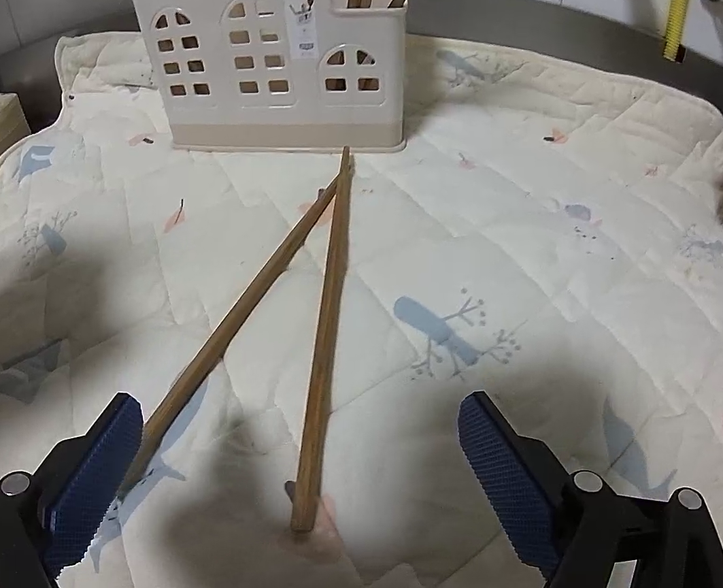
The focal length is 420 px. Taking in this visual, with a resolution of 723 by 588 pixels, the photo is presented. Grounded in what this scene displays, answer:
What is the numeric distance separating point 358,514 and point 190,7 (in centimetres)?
30.3

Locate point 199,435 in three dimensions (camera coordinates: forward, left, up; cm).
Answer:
(14.9, 6.2, -5.6)

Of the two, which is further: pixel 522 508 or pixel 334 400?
pixel 334 400

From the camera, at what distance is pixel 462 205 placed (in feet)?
0.829

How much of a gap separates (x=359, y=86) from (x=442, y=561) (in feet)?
0.893

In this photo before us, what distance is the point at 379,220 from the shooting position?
0.788ft

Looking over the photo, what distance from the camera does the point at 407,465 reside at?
0.145 metres

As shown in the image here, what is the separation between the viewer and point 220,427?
0.152 metres

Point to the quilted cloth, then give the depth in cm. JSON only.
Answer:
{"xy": [536, 228], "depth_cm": 23.8}

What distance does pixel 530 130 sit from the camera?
0.324 meters

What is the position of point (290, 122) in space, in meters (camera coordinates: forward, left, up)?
(0.281, 0.049, 0.124)

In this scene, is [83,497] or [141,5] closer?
[83,497]

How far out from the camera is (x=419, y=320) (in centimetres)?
19.1

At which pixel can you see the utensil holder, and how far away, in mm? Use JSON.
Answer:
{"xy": [270, 57], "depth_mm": 243}

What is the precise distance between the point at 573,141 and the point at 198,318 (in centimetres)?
32.9

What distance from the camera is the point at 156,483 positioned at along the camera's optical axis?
133 millimetres

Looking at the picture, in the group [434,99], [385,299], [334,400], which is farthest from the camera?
[434,99]

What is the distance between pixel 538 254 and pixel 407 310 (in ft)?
0.292

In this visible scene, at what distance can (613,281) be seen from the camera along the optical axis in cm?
20.9
